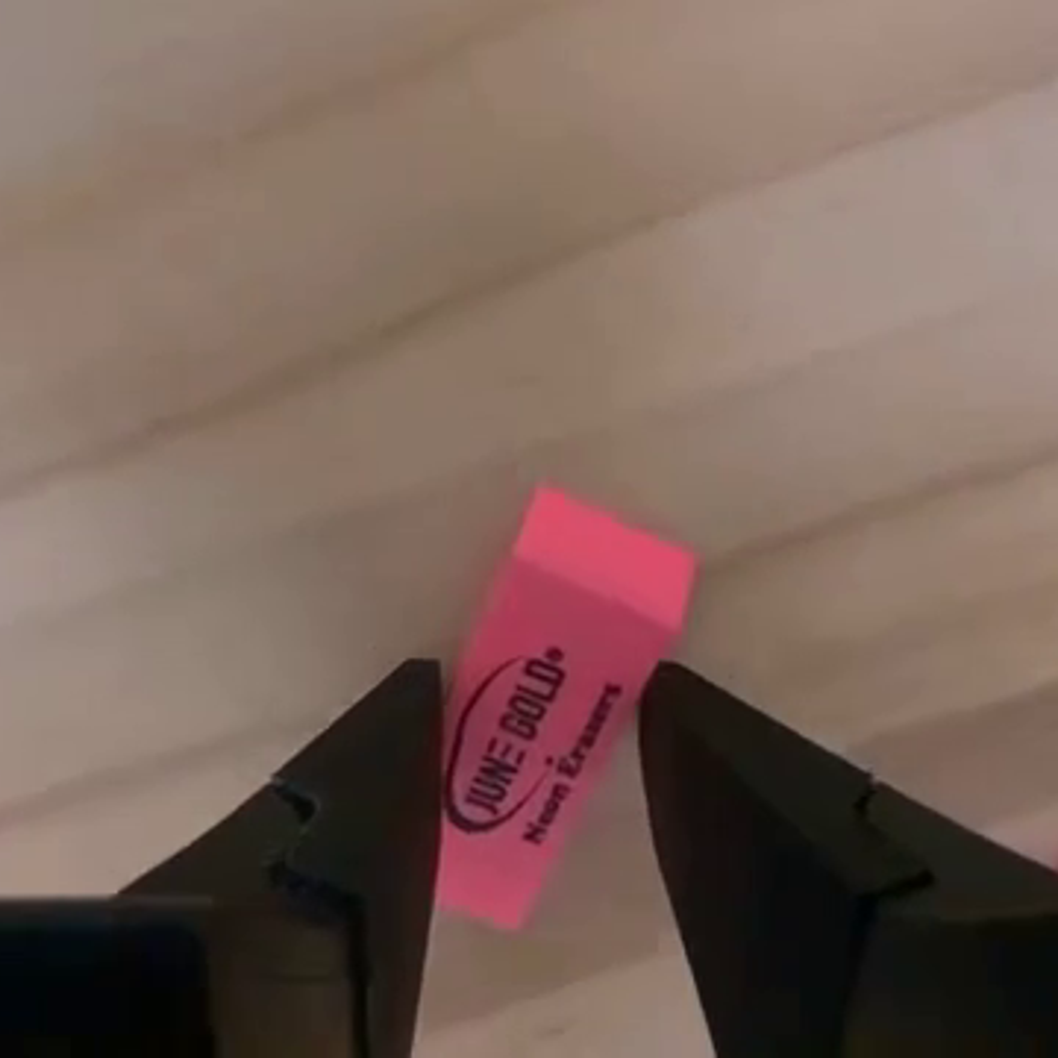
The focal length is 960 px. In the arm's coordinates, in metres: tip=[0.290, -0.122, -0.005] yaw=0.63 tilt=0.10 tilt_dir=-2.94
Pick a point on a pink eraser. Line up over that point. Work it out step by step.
Pink eraser: at (583, 612)
Spot straight below the gripper: (555, 696)
Error right in the image ≈ 0.003 m
Error up in the image ≈ 0.014 m
Image right, in the arm's axes = (cos(yaw), sin(yaw)) = (cos(0.63), sin(0.63)) = (0.808, 0.589)
Image up, in the arm's axes = (-sin(yaw), cos(yaw)) = (-0.589, 0.808)
Move = error right × image right + error up × image up = 0.003 × (0.808, 0.589) + 0.014 × (-0.589, 0.808) = (-0.006, 0.013) m
Target = tip + move = (0.290, -0.122) + (-0.006, 0.013) = (0.284, -0.109) m
Distance to move = √((-0.006)² + 0.013²) = 0.014 m
Lined up before moving (within 0.02 m)? 0.014 < 0.02, so yes
